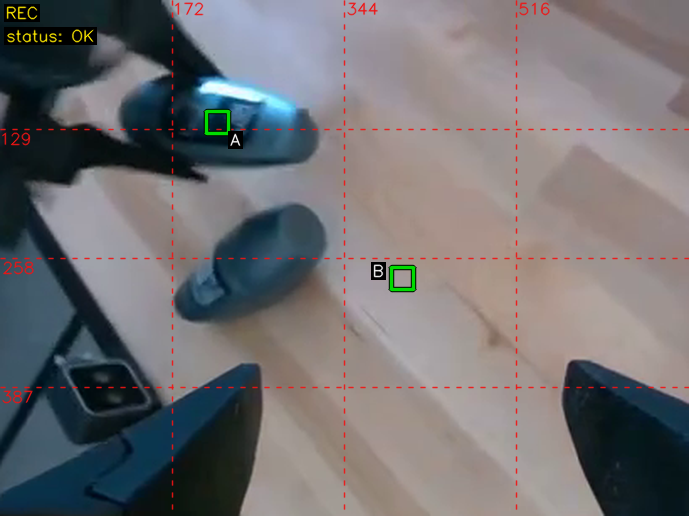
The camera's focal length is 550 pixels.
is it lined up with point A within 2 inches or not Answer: Nope
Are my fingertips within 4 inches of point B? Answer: Nope
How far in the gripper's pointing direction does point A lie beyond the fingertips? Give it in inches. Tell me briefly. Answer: Measured along the approach axis, the fingertips are short of point A by 6.6 inches.
